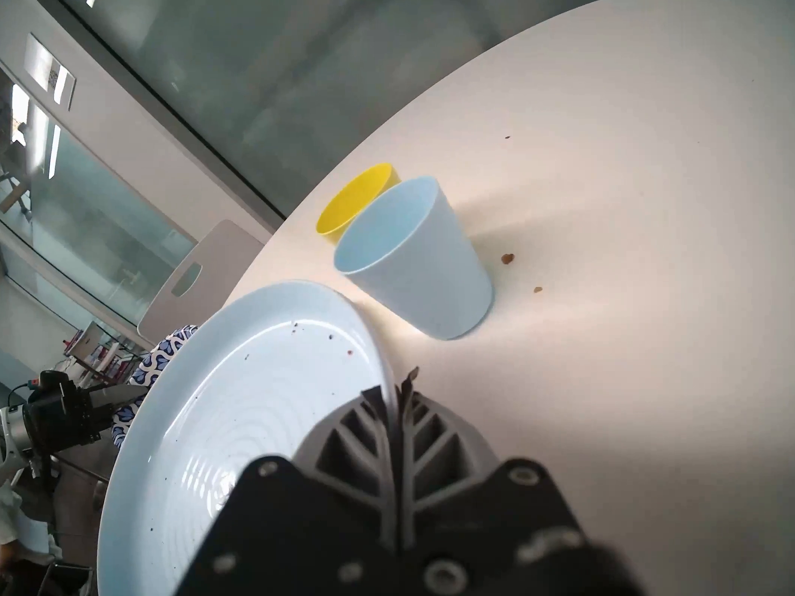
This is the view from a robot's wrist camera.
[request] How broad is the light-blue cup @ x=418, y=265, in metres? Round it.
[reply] 0.06 metres
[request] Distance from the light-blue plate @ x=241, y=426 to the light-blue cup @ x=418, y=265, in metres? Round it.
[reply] 0.14 metres
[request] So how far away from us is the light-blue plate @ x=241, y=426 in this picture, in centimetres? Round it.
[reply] 20 centimetres
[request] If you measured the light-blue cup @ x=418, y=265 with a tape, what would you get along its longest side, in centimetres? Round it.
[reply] 10 centimetres
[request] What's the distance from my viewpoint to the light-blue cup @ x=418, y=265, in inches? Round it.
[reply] 7 inches
